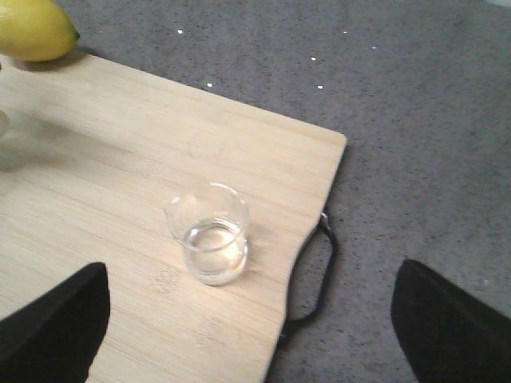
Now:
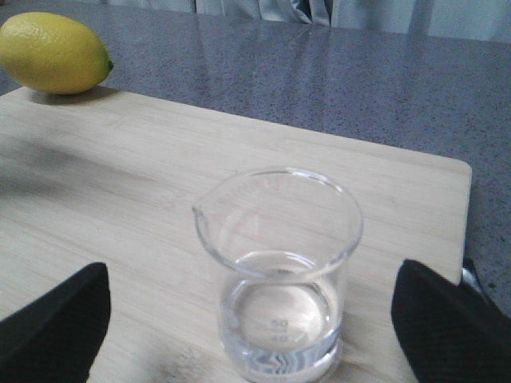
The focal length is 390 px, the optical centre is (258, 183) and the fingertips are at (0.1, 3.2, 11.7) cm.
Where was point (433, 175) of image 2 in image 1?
[320, 146]
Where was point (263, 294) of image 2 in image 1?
[206, 237]
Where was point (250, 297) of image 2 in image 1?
[199, 239]
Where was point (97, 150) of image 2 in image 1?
[84, 122]
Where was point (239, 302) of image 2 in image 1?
[193, 242]
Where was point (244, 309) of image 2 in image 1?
[196, 246]
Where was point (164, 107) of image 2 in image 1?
[127, 75]
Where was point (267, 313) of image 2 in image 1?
[208, 248]
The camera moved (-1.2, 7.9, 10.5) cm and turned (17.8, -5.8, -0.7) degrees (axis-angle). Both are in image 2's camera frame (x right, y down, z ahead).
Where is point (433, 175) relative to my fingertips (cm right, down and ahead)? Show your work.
Match in image 1: (320, 146)
Lens distortion: small
With the camera's turn undone = (320, 146) rotated by (-17.8, 5.8, 0.7) degrees = (363, 270)
Disparity in y = 270 - 175 = 95 px
Pixels from centre = 270 - 183 = 87 px
Depth = (focal length · move down - pixels from centre · move ahead) / disparity = (390 · 7.9 - 87 · 10.5) / 95 = (3081 - 913.5) / 95 = 2167.5 / 95 = 22.8 cm
Right of the camera = (x - centre x) · depth / focal length = (433 - 258) · 22.8 / 390 = 10.2 cm
Down from the camera = (y - centre y) · depth / focal length = (175 - 183) · 22.8 / 390 = -0.5 cm
Offset = (right, down, depth) - fingertips = (10.2, -0.5, 22.8) - (0.1, 3.2, 11.7) = (10.1, -3.7, 11.1) cm
Would closing now pinch that exact spot? no
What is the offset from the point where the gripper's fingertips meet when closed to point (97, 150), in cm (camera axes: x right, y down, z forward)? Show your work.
Match in image 1: (84, 122)
Lens distortion: small
With the camera's turn undone = (84, 122) rotated by (-17.8, 5.8, 0.7) degrees = (130, 242)
Disparity in y = 242 - 150 = 92 px
Pixels from centre = 242 - 183 = 59 px
Depth = (focal length · move down - pixels from centre · move ahead) / disparity = (390 · 7.9 - 59 · 10.5) / 92 = (3081 - 619.5) / 92 = 2461.5 / 92 = 26.8 cm
Right of the camera = (x - centre x) · depth / focal length = (97 - 258) · 26.8 / 390 = -11.1 cm
Down from the camera = (y - centre y) · depth / focal length = (150 - 183) · 26.8 / 390 = -2.3 cm
Offset = (right, down, depth) - fingertips = (-11.1, -2.3, 26.8) - (0.1, 3.2, 11.7) = (-11.2, -5.5, 15.1) cm
Would closing now pinch that exact spot? no
